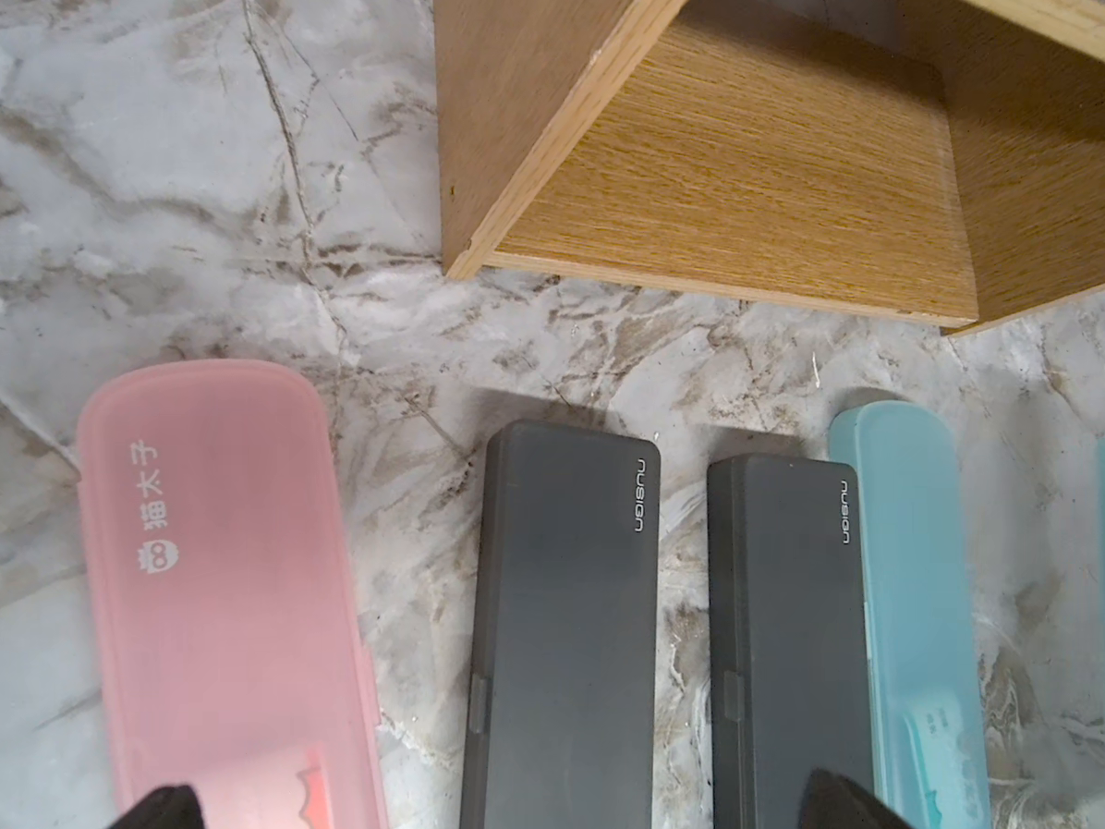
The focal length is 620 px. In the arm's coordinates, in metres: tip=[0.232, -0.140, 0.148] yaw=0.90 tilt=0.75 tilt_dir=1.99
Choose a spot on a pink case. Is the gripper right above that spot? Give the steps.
Pink case: pixel (239, 694)
Spot straight below the gripper: (356, 687)
Offset right in the picture ≈ -0.036 m
Offset up in the picture ≈ 0.000 m
Picture right, in the arm's axes = (cos(yaw), sin(yaw)) = (cos(0.90), sin(0.90)) = (0.622, 0.783)
Picture up, in the arm's axes = (-sin(yaw), cos(yaw)) = (-0.783, 0.622)
Move = offset right × picture right + offset up × picture up = -0.036 × (0.622, 0.783) + 0.000 × (-0.783, 0.622) = (-0.022, -0.028) m
New position = tip + move = (0.232, -0.140) + (-0.022, -0.028) = (0.210, -0.168) m
Distance to move = √((-0.022)² + (-0.028)²) = 0.036 m
Lined up (within 0.02 m)? 0.036 ≥ 0.02, so no
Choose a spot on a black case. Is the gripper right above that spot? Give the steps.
Black case: pixel (559, 721)
Spot straight below the gripper: (356, 687)
Offset right in the picture ≈ 0.071 m
Offset up in the picture ≈ -0.014 m
Picture right, in the arm's axes = (cos(yaw), sin(yaw)) = (cos(0.90), sin(0.90)) = (0.622, 0.783)
Picture up, in the arm's axes = (-sin(yaw), cos(yaw)) = (-0.783, 0.622)
Move = offset right × picture right + offset up × picture up = 0.071 × (0.622, 0.783) + (-0.014) × (-0.783, 0.622) = (0.055, 0.047) m
New position = tip + move = (0.232, -0.140) + (0.055, 0.047) = (0.287, -0.093) m
Distance to move = √(0.055² + 0.047²) = 0.072 m
Lined up (within 0.02 m)? 0.072 ≥ 0.02, so no
